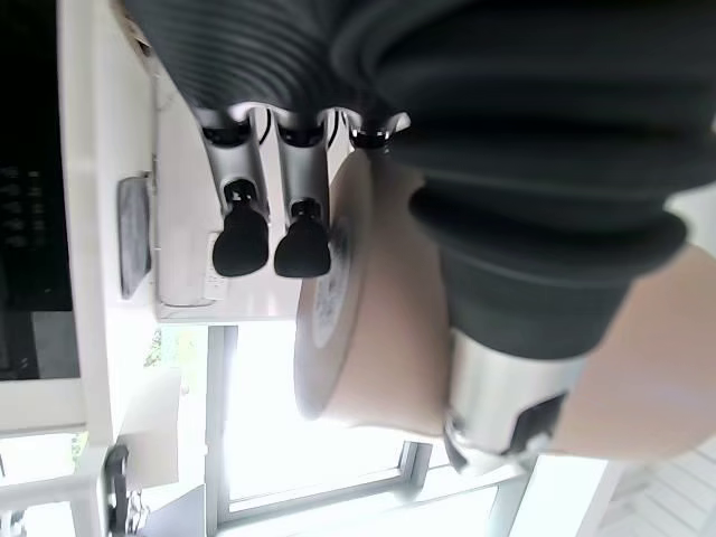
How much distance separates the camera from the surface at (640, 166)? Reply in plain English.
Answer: Looks like 1.8 inches.
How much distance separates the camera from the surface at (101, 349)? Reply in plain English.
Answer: Looks like 20.5 inches.
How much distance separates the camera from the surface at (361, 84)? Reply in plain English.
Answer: Looks like 2.7 inches.
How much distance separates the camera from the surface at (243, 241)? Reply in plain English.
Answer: Looks like 4.2 inches.
